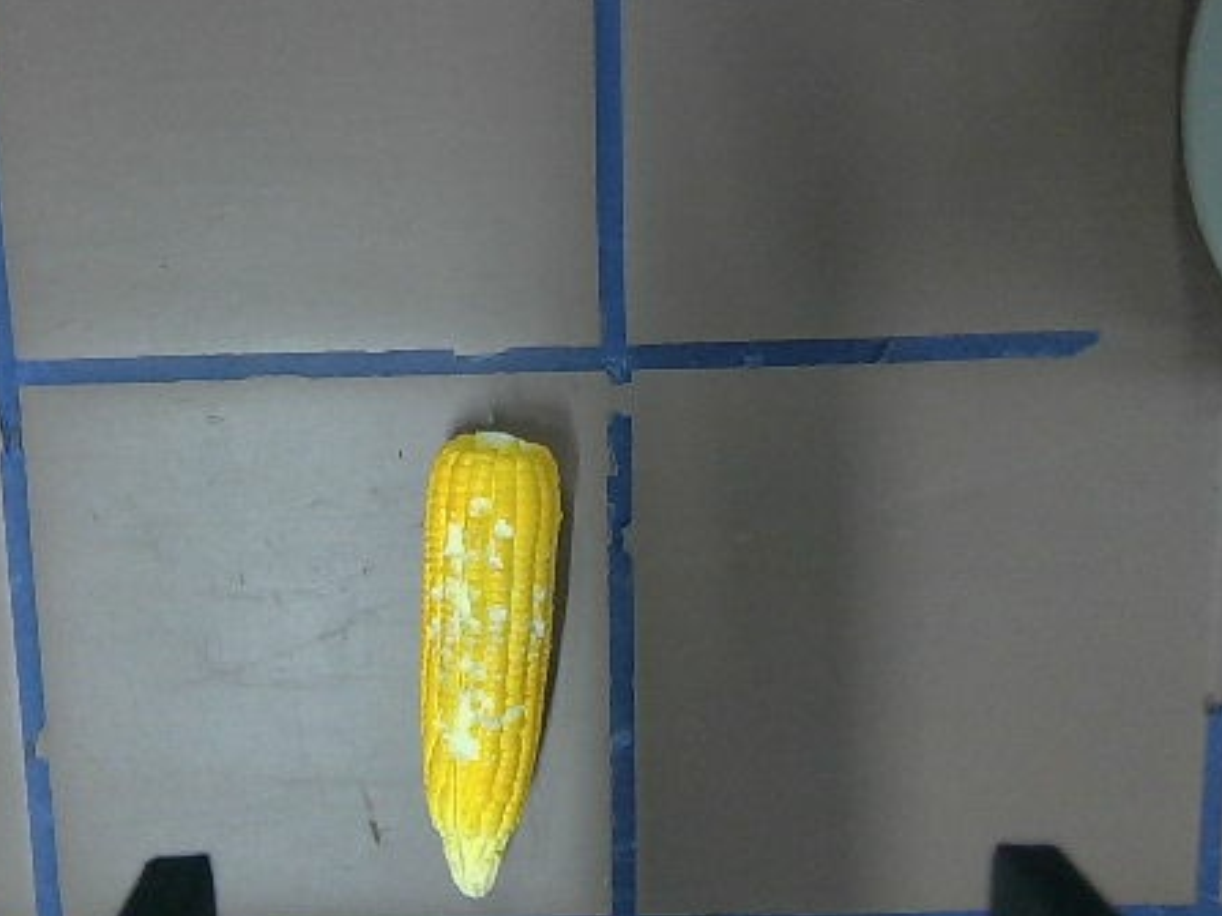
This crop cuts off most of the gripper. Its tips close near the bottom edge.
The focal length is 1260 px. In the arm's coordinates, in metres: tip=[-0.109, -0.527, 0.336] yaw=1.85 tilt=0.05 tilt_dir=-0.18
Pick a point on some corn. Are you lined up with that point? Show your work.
Corn: pixel (496, 482)
Going straight down, the gripper lands at: (547, 458)
Gap right in the picture ≈ -0.018 m
Gap up in the picture ≈ -0.006 m
Picture right, in the arm's axes = (cos(yaw), sin(yaw)) = (cos(1.85), sin(1.85)) = (-0.276, 0.961)
Picture up, in the arm's axes = (-sin(yaw), cos(yaw)) = (-0.961, -0.276)
Move = gap right × picture right + gap up × picture up = -0.018 × (-0.276, 0.961) + (-0.006) × (-0.961, -0.276) = (0.011, -0.016) m
Target = tip + move = (-0.109, -0.527) + (0.011, -0.016) = (-0.098, -0.543) m
Distance to move = √(0.011² + (-0.016)²) = 0.019 m
Lined up (within 0.02 m)? 0.019 < 0.02, so yes
